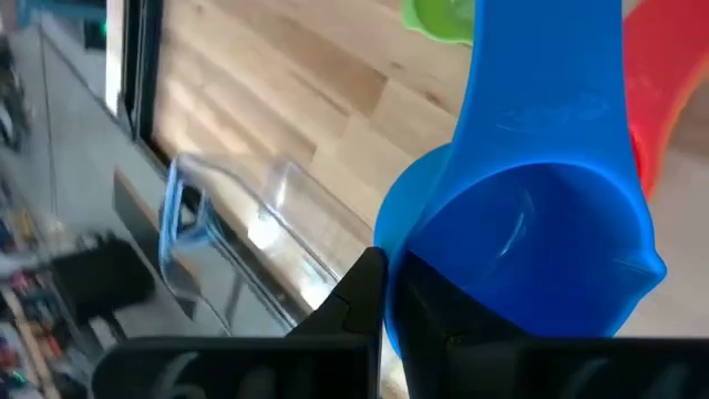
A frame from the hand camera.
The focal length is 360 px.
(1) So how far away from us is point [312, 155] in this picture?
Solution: It's roughly 1.2 ft from the lens.
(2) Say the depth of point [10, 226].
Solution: 12.4 ft, roughly.
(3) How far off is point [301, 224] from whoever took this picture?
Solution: Around 1.3 ft.
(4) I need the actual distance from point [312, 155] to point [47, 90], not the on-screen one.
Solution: About 16.1 ft.
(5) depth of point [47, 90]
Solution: Roughly 12.5 ft from the viewpoint.
